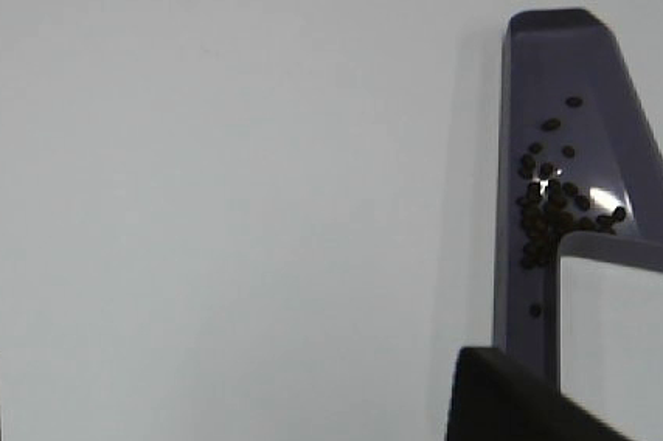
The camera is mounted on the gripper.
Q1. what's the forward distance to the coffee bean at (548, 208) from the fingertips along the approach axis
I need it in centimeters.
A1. 31.7

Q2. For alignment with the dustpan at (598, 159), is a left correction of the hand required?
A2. no

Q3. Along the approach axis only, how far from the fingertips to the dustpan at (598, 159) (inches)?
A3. 13.8

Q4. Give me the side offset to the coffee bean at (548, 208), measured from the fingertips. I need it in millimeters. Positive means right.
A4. 196

